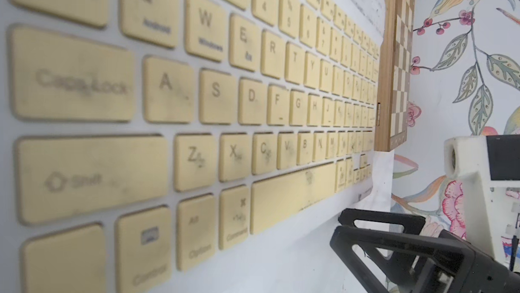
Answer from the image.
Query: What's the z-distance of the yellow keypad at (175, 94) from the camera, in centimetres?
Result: 6.8
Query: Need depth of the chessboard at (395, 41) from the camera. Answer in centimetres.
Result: 32.3
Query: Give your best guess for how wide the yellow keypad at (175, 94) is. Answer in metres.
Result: 0.013
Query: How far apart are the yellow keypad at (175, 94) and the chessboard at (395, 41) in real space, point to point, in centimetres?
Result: 32.0
